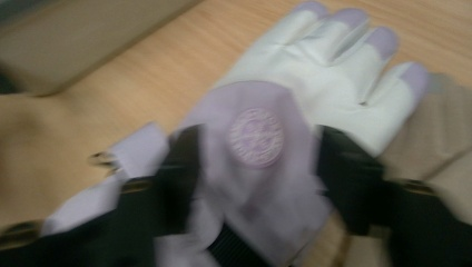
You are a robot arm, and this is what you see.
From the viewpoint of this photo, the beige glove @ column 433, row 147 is 174 mm away.
